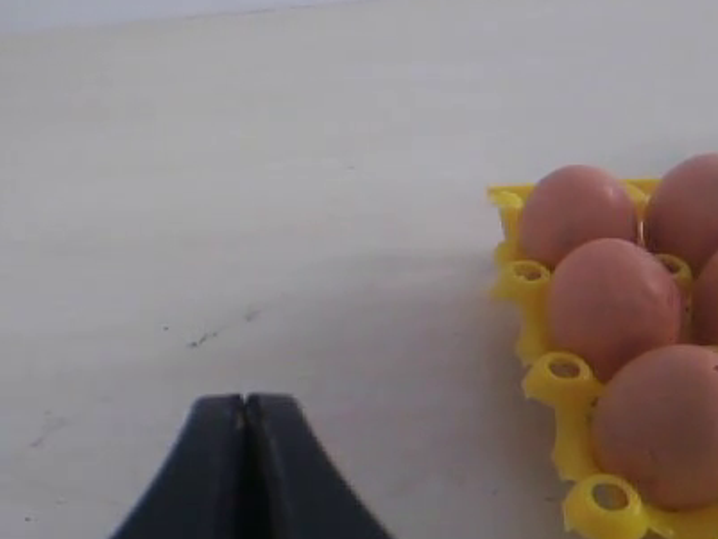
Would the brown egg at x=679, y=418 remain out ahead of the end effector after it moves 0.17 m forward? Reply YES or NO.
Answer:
NO.
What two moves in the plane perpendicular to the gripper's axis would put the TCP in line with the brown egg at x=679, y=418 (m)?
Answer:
Right: 0.118 m, down: 0.062 m.
